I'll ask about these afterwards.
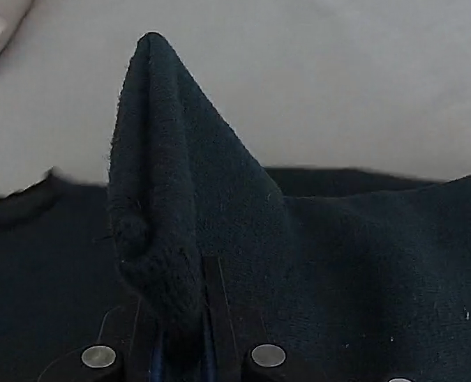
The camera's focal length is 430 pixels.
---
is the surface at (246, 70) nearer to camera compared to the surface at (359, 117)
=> no
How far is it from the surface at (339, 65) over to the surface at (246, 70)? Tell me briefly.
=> 9.0 cm or so.
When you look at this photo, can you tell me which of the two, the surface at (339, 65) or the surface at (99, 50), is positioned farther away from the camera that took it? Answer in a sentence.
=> The surface at (99, 50), it's more distant.
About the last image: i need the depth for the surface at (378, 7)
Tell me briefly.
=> Roughly 39.0 cm from the viewpoint.
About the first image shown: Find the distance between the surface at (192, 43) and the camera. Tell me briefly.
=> About 46.3 cm from the camera.
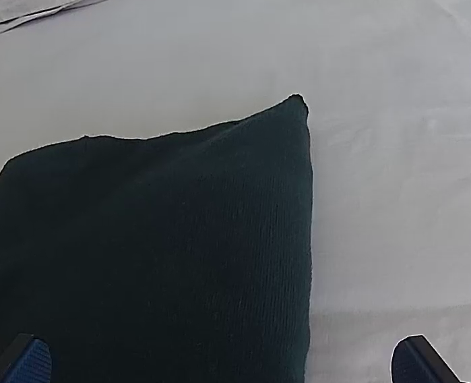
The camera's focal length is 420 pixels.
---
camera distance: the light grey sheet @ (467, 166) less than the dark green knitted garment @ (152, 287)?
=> no
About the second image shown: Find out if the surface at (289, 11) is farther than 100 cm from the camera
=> no
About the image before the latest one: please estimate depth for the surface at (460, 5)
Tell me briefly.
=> 34.8 cm or so.
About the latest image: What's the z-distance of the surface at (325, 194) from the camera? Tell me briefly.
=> Close to 35.6 cm.
